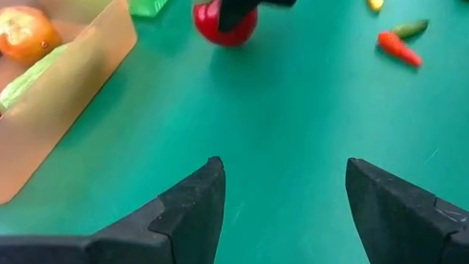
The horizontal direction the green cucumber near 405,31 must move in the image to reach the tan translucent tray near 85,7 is left.
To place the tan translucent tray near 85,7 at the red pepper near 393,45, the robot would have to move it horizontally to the right in the image.
